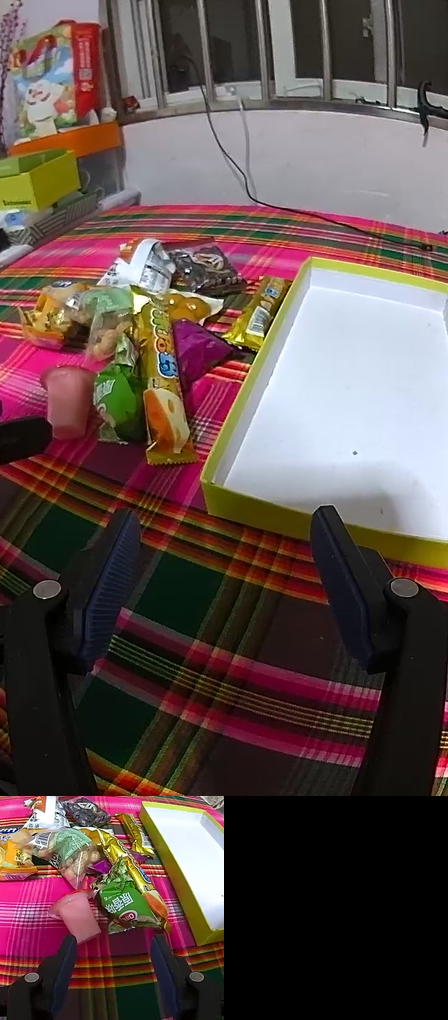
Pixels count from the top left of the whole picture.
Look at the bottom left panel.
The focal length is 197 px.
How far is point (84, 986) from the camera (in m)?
0.156
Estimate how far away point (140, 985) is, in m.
0.162
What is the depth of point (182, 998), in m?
0.067
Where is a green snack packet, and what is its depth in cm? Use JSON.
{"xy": [126, 908], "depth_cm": 17.2}
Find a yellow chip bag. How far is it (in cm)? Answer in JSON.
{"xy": [5, 857], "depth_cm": 19.9}
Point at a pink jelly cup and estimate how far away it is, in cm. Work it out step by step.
Location: (77, 914)
Endpoints: (67, 894), (85, 941)
Size in the image = sqrt((85 - 67)^2 + (941 - 894)^2) = 50 px
Physical size: about 4.5 cm
Distance = focal length * physical size / size in the image = 197 * 4.5 / 50 = 17.7 cm
